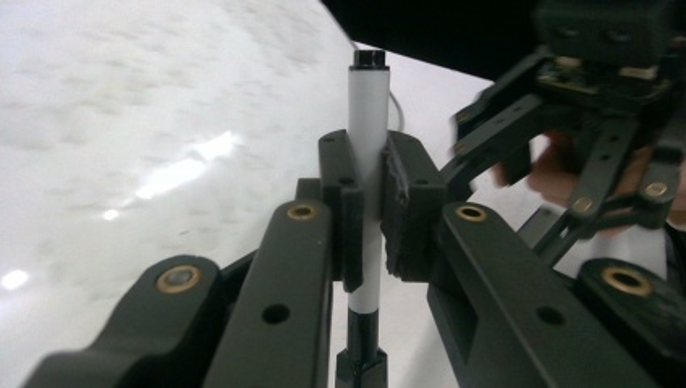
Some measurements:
Which one is closer to the lens, the spot at 160,49 or the spot at 411,259, in this image? That would be the spot at 411,259.
How much distance separates the camera from the spot at 646,20? Give it in meters. 0.117 m or so.
At what distance from the camera does the spot at 243,54 appear? Give it in meters. That's 0.251 m.
does the spot at 52,91 sit closer to the lens than the spot at 547,236 does
(yes/no) no
distance from camera to the spot at 75,288? Give it in meters. 0.160 m, roughly.
